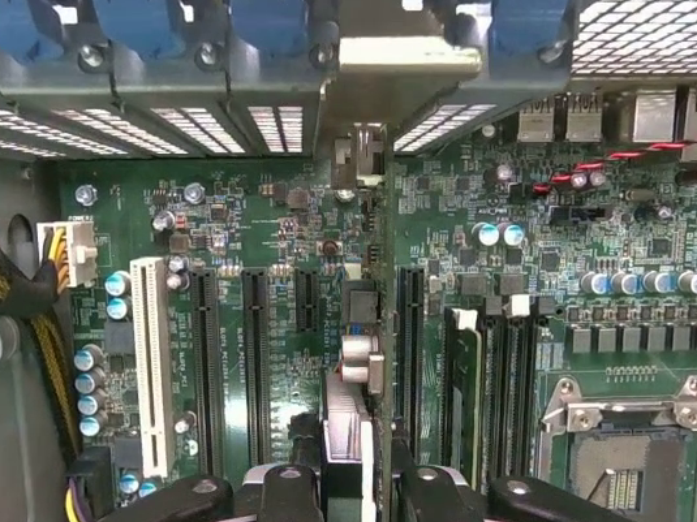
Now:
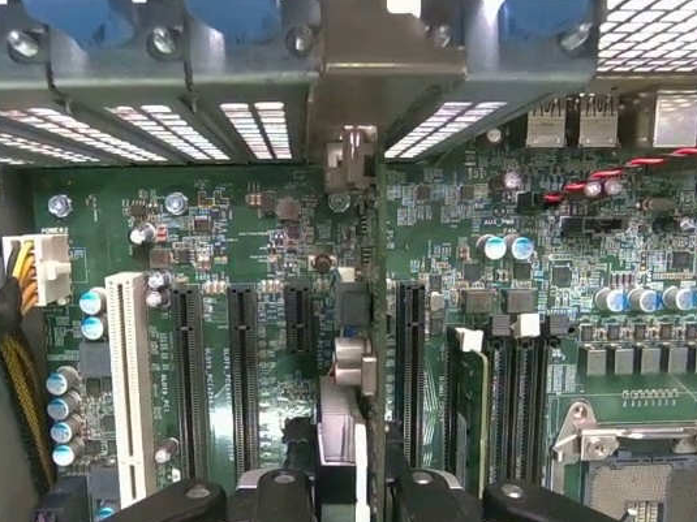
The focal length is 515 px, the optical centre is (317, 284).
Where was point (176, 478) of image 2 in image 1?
[193, 449]
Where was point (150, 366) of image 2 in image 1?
[169, 344]
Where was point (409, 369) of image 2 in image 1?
[409, 347]
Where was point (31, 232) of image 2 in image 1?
[60, 219]
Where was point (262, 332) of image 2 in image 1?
[273, 313]
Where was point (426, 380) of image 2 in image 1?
[425, 358]
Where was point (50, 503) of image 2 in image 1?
[79, 469]
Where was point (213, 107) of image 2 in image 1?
[242, 108]
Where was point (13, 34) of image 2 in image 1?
[85, 48]
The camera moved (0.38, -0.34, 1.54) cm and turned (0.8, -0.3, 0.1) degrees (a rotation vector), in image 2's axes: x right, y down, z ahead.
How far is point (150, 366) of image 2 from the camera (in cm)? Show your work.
Match in image 1: (169, 344)
Lens distortion: small
Without the rotation = (169, 344) rotated by (-0.8, 0.3, -0.1) degrees = (172, 351)
Disparity in x = 172 - 150 = 22 px
Pixels from centre = 172 - 317 = -145 px
Depth = (focal length · move right - pixels from centre · move ahead) / disparity = (515 · 0.38 - (-145) · 1.54) / 22 = (195.7 - (-223.3)) / 22 = 419 / 22 = 19.0 cm
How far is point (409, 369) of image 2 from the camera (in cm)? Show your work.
Match in image 1: (409, 347)
Lens distortion: small
Without the rotation = (409, 347) rotated by (-0.8, 0.3, -0.1) degrees = (412, 354)
Disparity in y = 354 - 369 = -15 px
Pixels from centre = 354 - 284 = 70 px
Depth = (focal length · move down - pixels from centre · move ahead) / disparity = (515 · (-0.34) - 70 · 1.54) / (-15) = (-175.1 - 107.8) / (-15) = -282.9 / (-15) = 18.9 cm
